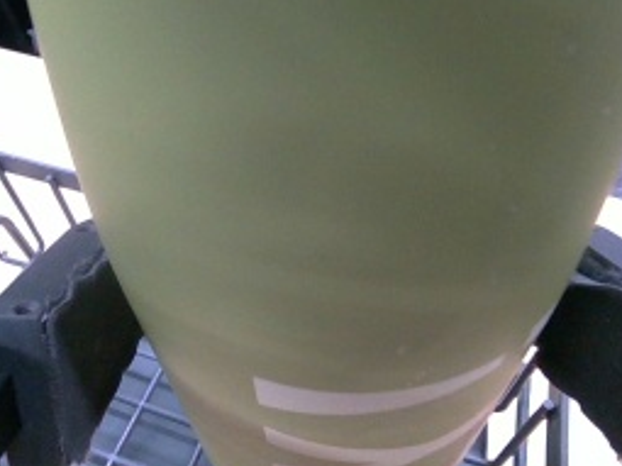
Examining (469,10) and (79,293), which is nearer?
(469,10)

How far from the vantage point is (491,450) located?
0.221 m

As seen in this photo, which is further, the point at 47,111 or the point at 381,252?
the point at 47,111

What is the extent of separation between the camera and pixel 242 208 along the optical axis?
4.4 centimetres

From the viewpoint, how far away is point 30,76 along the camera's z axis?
1.318ft

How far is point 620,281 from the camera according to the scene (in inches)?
2.93

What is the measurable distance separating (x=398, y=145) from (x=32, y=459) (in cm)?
6.5

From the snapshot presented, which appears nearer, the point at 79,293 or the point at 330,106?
the point at 330,106

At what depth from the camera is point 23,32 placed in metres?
1.174

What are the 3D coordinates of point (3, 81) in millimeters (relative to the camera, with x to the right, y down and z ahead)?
(-242, -119, 399)

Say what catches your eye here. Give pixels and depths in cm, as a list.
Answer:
- green bottle [357, 174]: 4.1 cm

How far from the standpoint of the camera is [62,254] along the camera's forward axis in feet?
0.251

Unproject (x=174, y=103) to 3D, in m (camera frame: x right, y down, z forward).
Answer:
(-0.010, -0.010, 0.039)

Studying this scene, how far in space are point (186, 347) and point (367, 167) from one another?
0.035 meters

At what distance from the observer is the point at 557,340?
0.278ft

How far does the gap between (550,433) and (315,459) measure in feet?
0.325

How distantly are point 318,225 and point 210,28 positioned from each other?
0.018 meters

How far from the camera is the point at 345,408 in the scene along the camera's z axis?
63mm
